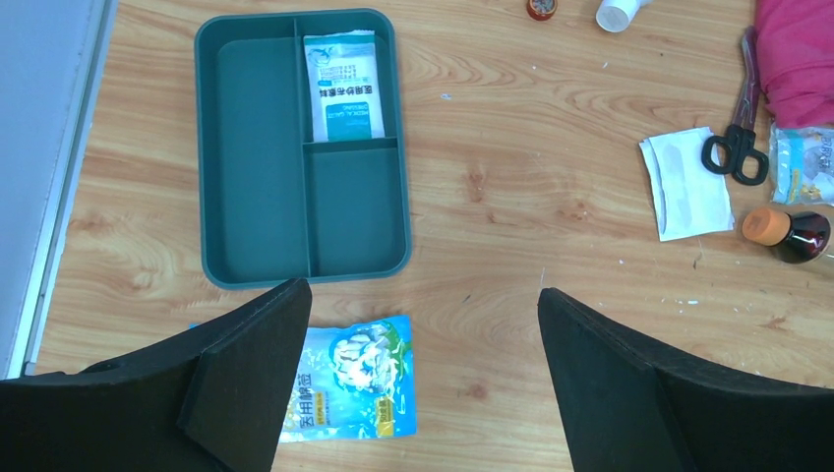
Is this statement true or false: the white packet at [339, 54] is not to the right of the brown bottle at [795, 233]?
True
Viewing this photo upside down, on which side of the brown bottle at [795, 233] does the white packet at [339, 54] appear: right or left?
Right
